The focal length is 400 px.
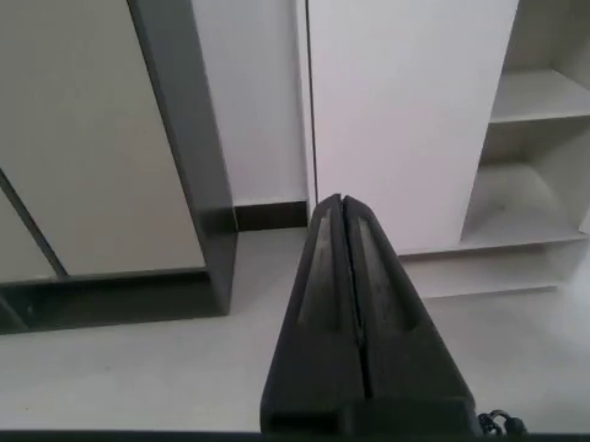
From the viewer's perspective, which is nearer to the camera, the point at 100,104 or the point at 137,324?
the point at 100,104

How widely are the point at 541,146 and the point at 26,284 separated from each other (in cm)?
100.8

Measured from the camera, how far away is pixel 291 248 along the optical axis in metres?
0.909

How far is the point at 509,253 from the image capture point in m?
0.800

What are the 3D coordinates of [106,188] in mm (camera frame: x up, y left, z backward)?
(47, 275, -593)

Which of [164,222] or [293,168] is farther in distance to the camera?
[293,168]

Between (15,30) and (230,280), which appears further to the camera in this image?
(230,280)

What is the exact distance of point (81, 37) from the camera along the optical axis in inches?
18.49

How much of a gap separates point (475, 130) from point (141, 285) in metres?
0.677

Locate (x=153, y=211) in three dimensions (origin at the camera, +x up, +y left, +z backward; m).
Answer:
(0.014, 0.218, -0.624)

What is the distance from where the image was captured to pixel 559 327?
71.4cm

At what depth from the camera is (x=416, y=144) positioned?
569 millimetres

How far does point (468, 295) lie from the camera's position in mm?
778

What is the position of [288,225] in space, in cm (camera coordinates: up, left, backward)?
(-1.1, 1.6, -98.1)

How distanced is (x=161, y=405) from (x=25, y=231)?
1.160 ft

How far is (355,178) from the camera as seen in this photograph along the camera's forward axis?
60.0 centimetres

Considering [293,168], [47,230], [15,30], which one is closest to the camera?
[15,30]

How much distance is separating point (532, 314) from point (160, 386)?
693 mm

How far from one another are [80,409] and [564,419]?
78.3 cm

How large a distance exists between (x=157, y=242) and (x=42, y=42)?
31.5 centimetres

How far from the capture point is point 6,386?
0.713m

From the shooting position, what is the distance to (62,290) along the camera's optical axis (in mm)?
824

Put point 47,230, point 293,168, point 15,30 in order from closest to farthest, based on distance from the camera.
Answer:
point 15,30, point 47,230, point 293,168
